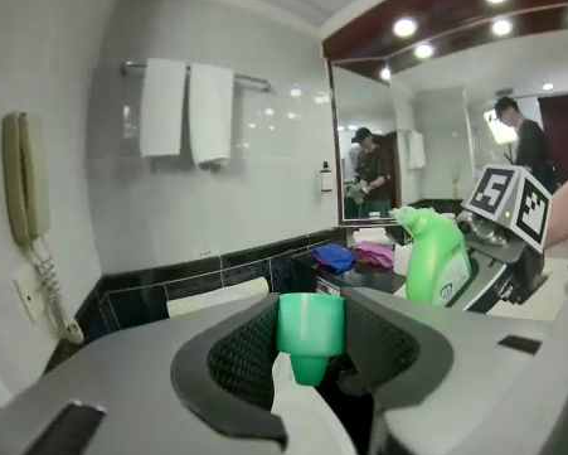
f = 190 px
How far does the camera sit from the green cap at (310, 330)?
0.101 meters
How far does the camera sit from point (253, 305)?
0.101 meters
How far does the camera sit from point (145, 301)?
0.665 meters
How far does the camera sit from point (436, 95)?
1.402 meters
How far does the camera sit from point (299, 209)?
0.969 meters
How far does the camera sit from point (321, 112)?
0.947 meters
